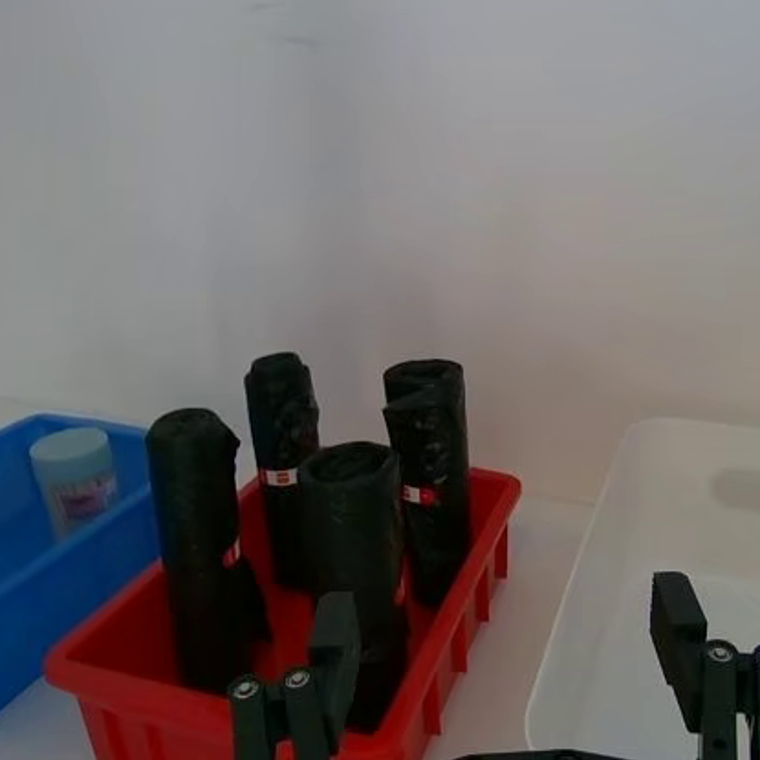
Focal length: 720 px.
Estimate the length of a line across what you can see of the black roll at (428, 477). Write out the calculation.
Physical size ≈ 15.5 cm
Opposite edges: (422, 362), (436, 605)
Size in pixels = √((436 - 422)² + (605 - 362)²) = 243 px
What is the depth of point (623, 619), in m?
0.449
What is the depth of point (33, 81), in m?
0.606
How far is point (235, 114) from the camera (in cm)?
56.2
